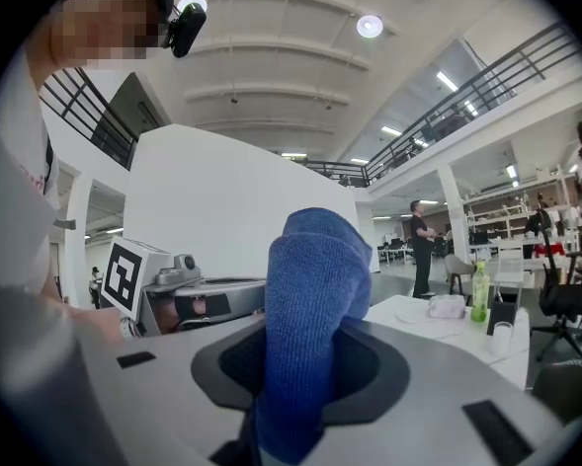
Which is closer to where the photo was taken from, pixel (368, 207) or pixel (359, 107)?
Pixel (359, 107).
Which is the more faraway one, pixel (355, 122) or pixel (269, 241)?
Pixel (355, 122).
Tell me the distance from the viewpoint to pixel (266, 124).
501cm.
Tell me the distance from the camera to pixel (434, 281).
245cm.
quick q: pixel (323, 179) under 540cm from the cam?
Yes.
Measure pixel (368, 207) to pixel (355, 122), straight line.
319cm.
